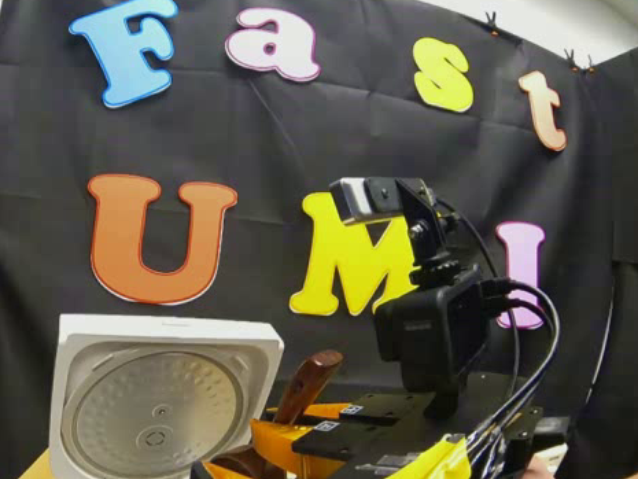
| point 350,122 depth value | 0.963 m. |
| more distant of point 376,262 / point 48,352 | Point 376,262. |
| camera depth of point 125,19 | 0.850 m. |
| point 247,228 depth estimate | 0.900 m. |
